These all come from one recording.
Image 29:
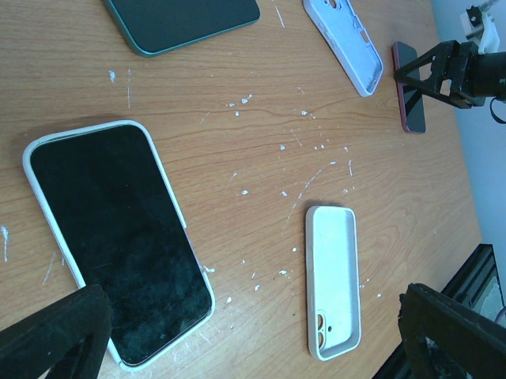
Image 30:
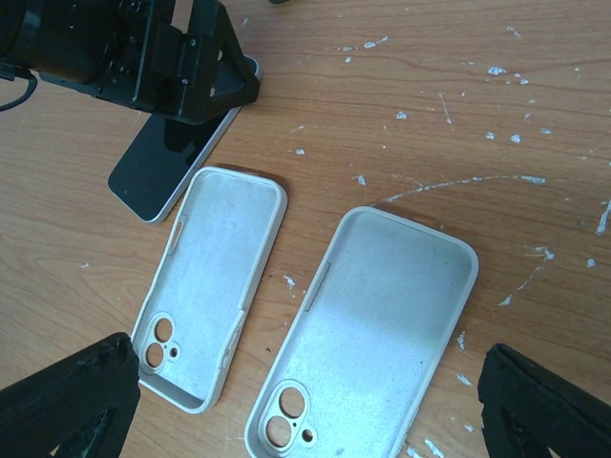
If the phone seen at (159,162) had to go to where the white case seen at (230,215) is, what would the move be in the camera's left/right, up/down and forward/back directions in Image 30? right: 59 mm, down: 41 mm and back: 24 mm
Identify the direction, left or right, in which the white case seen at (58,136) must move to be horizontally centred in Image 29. right
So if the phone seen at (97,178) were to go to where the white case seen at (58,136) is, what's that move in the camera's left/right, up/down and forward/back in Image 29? left: 18 mm, up: 24 mm and back: 10 mm
